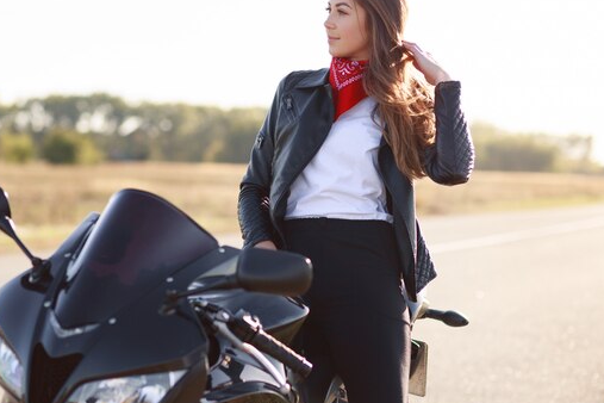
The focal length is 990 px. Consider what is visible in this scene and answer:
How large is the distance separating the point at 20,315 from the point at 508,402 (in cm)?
445

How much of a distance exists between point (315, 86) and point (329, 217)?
1.44 feet

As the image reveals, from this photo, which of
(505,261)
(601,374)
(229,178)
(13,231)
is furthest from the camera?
(229,178)

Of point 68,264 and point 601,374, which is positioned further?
point 601,374

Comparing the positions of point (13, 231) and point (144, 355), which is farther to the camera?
point (13, 231)

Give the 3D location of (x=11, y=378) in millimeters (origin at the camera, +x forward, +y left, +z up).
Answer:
(2217, 652, -397)

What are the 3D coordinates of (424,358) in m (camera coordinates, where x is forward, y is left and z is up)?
(3.61, -0.44, -0.57)

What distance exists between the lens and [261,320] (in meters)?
2.50

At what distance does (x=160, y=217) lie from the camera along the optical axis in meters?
2.37

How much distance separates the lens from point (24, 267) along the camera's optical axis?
37.3ft

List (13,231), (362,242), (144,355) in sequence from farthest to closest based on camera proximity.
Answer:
(362,242), (13,231), (144,355)

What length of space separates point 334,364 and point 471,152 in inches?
31.7

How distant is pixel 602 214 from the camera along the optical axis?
2920cm

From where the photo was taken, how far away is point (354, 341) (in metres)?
3.02

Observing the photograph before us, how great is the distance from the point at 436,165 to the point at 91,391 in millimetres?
1475

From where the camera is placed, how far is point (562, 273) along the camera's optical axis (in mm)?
13287

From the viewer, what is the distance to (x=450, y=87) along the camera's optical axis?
10.3 ft

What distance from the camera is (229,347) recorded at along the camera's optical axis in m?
2.37

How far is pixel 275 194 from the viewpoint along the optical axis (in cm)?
316

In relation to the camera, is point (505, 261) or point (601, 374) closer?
point (601, 374)

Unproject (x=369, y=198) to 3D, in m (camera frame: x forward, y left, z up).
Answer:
(3.16, -0.22, 0.01)

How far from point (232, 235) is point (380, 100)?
46.5ft

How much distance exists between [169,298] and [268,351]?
11.8 inches
